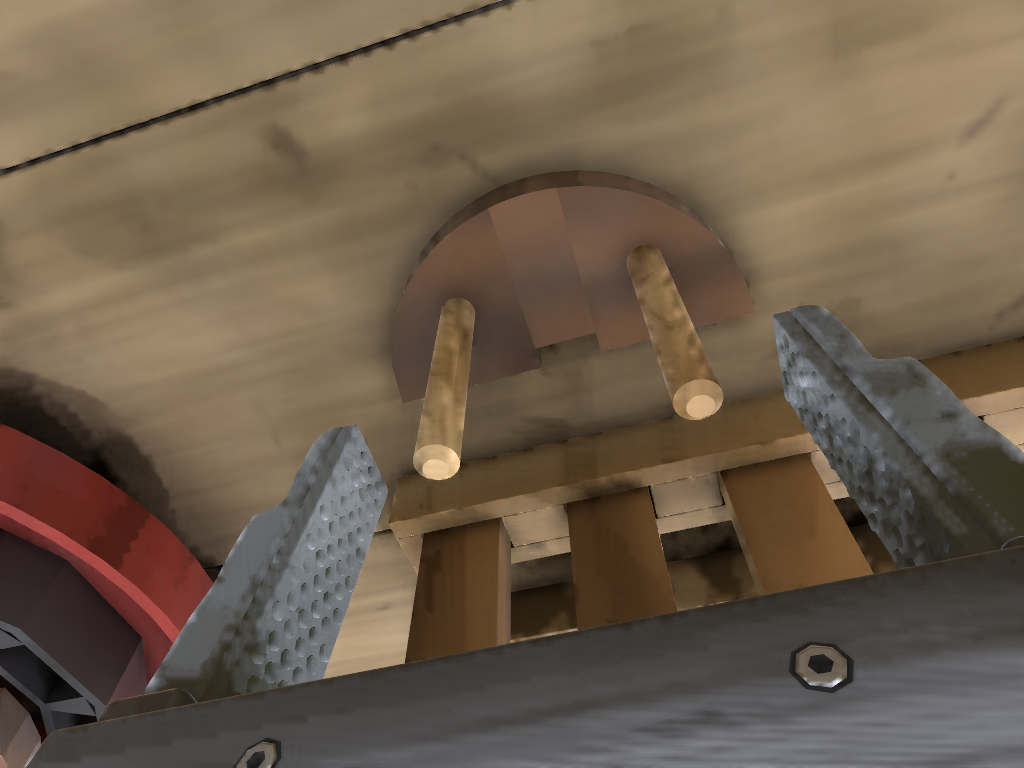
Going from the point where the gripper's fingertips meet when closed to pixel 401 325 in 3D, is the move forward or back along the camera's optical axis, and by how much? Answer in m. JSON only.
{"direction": "forward", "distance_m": 0.052}

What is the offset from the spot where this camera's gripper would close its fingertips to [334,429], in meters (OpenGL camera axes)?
(-0.052, -0.005, -0.002)

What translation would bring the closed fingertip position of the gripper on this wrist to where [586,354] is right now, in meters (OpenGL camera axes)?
(0.013, 0.015, -0.074)

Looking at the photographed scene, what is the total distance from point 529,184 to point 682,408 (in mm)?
84

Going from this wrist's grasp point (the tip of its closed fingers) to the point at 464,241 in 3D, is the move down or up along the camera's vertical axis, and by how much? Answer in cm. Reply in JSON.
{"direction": "up", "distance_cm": 4.5}

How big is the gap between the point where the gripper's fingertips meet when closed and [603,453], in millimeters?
86

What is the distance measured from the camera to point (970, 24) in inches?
6.74

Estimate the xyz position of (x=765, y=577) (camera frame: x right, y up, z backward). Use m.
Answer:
(0.070, -0.053, -0.187)

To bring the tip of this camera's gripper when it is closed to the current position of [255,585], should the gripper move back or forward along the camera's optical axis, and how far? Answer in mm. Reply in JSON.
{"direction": "back", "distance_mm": 42}

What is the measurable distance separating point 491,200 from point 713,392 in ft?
0.289

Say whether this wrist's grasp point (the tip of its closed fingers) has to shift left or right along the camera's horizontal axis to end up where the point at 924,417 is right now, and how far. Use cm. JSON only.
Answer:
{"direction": "right", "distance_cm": 4.6}

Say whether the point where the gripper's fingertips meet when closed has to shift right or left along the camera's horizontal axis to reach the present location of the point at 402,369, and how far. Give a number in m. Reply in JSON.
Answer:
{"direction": "left", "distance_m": 0.046}

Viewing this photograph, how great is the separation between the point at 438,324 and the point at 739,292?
0.089 m

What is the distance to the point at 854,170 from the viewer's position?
0.629 feet

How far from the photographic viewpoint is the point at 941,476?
0.085 meters

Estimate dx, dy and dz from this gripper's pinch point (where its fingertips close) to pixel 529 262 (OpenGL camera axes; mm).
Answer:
(-7, 40, -41)

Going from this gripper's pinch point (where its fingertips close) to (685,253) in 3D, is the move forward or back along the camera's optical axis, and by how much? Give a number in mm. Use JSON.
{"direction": "forward", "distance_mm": 39}

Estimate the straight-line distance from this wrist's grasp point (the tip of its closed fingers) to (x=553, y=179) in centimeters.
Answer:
7.1

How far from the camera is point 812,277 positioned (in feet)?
0.690

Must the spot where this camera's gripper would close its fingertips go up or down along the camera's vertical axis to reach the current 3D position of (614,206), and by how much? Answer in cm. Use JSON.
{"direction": "up", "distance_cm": 5.4}
